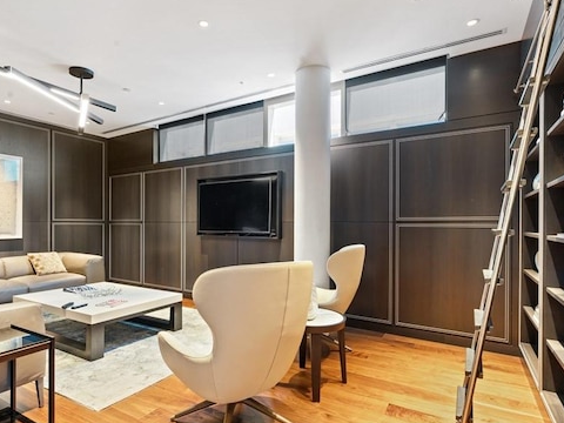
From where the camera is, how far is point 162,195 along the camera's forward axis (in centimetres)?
611

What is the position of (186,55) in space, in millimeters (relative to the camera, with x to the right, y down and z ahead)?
(-999, -1608, 3725)

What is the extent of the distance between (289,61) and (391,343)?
3.11 metres

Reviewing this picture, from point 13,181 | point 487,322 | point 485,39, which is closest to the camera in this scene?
point 487,322

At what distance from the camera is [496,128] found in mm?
3622

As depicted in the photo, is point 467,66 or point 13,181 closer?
point 467,66

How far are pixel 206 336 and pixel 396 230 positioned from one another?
2.35 m

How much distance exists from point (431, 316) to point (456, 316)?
229mm

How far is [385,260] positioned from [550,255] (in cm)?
175

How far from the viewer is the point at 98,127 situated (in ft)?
20.6

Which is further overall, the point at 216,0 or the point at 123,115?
the point at 123,115

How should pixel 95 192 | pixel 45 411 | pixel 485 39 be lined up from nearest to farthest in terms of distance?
pixel 45 411, pixel 485 39, pixel 95 192

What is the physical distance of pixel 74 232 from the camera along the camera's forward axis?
20.6ft

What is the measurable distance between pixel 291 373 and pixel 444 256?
2.01 meters

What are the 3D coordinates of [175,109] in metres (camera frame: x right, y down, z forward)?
(-1.63, -1.54, 5.44)

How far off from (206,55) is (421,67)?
7.55 ft

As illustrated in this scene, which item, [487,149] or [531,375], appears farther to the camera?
[487,149]

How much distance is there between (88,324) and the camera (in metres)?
2.99

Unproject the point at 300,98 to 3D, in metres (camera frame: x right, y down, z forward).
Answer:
(0.19, -1.23, 4.00)

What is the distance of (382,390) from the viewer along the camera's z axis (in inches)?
105

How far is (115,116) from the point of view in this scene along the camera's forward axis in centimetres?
572

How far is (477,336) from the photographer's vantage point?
201 cm

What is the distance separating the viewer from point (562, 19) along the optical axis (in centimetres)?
224
